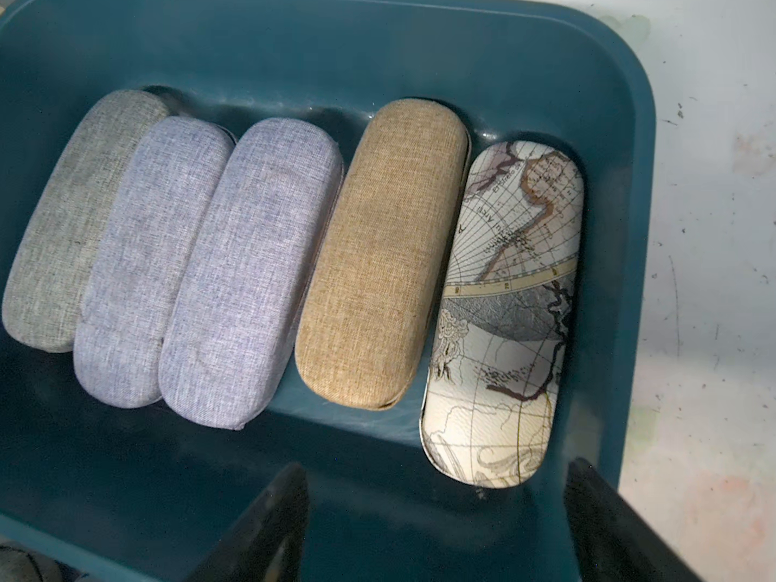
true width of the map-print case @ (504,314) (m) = 0.061
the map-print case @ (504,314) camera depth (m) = 0.171
